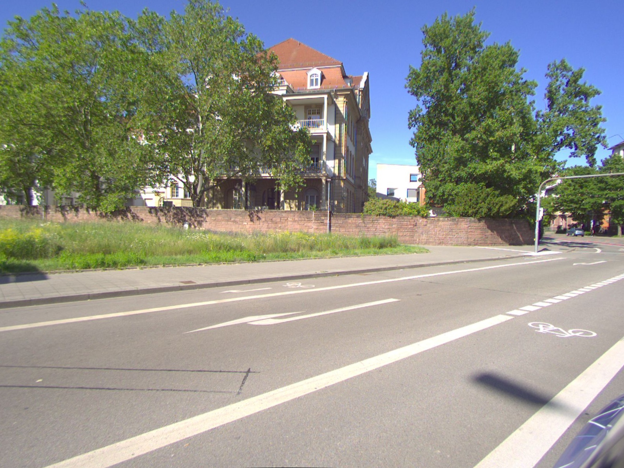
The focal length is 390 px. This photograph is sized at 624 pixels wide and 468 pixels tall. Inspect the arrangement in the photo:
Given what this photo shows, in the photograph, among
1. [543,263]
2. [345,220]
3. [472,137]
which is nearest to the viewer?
[543,263]

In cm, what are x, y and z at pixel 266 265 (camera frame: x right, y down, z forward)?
(-157, 103, 1320)

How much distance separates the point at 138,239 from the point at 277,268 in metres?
5.62

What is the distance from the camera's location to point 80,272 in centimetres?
1002

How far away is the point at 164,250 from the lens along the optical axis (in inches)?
539

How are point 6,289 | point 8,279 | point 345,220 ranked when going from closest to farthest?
point 6,289
point 8,279
point 345,220

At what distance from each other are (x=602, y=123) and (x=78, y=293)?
1591 inches

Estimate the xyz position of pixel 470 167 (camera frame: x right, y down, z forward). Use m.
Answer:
(13.41, -5.50, 33.71)

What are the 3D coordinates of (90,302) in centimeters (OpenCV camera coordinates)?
(-440, 130, 746)

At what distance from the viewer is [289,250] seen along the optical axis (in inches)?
682

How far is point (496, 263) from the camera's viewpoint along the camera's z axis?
704 inches

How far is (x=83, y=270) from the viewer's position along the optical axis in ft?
33.4

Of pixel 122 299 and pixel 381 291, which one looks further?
pixel 381 291

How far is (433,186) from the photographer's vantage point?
6134 cm

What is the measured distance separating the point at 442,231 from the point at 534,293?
74.1 feet

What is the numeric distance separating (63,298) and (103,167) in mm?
23547

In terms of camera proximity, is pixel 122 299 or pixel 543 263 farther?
pixel 543 263

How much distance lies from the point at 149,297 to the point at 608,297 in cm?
1042

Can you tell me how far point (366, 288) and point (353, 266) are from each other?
13.9ft

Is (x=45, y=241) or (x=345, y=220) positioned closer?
(x=45, y=241)

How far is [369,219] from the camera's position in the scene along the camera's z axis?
30300 millimetres

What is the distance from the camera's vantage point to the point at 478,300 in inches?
335

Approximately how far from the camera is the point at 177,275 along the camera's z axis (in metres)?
10.3
